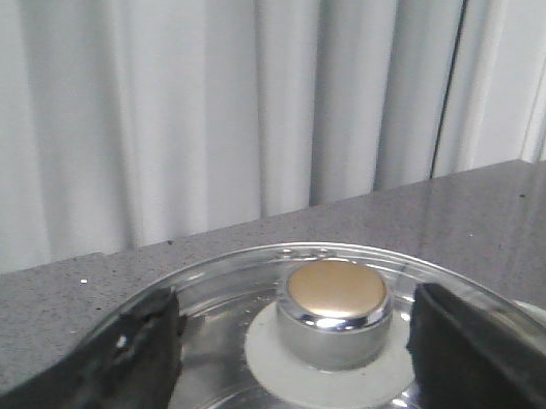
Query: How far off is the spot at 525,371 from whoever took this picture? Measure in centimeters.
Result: About 7.5 centimeters
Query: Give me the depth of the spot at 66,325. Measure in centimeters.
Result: About 47.0 centimeters
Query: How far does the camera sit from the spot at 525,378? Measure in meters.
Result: About 0.073 meters
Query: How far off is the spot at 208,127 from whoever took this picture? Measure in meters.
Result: About 0.561 meters
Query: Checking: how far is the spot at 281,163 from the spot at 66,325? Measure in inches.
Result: About 12.3 inches
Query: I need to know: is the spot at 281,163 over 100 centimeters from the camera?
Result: No
